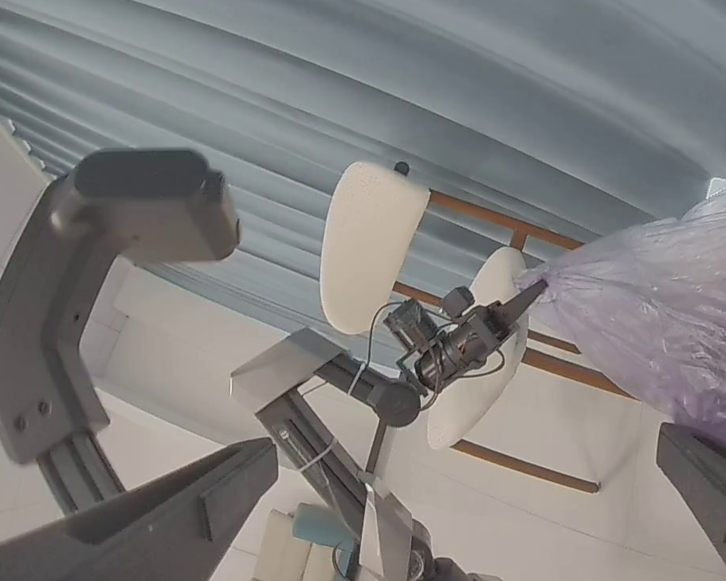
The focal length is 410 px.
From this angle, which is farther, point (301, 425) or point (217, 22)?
point (217, 22)

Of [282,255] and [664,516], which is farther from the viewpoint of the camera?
[282,255]

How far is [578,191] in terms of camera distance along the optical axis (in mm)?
821

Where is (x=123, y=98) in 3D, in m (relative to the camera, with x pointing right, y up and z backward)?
(-0.794, 0.573, -1.190)

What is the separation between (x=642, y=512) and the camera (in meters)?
0.655

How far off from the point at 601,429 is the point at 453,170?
0.735 meters

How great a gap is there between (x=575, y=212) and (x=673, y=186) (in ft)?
0.775

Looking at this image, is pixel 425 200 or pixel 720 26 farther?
pixel 425 200

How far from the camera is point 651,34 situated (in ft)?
1.517

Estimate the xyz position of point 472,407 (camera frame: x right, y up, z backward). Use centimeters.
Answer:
(16.6, -18.8, -63.0)

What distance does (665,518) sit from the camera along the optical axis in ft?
1.935

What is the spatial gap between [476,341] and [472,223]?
63.7 centimetres

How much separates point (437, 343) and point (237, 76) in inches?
30.03

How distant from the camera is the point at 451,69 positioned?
68.5cm

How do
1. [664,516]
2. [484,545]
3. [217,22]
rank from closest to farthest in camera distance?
[664,516] < [217,22] < [484,545]

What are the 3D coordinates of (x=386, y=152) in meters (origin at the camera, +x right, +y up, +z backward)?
(0.048, 0.319, -0.934)

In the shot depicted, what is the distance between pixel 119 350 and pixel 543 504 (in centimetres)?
395.1

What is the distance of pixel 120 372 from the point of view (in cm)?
377.1

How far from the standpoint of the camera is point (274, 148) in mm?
1131

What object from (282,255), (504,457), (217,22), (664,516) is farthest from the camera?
(282,255)

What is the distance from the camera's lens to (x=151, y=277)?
12.402ft

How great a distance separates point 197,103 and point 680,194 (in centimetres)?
122.8

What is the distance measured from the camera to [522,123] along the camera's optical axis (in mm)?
691
